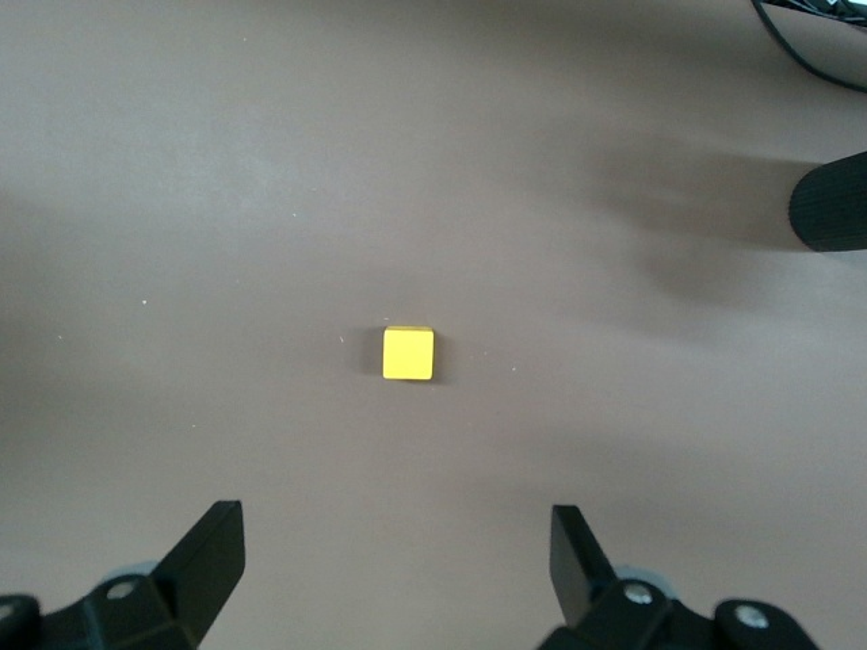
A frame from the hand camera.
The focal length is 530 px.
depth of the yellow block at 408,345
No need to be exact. About 53 centimetres from the camera.
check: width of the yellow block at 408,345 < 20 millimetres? No.
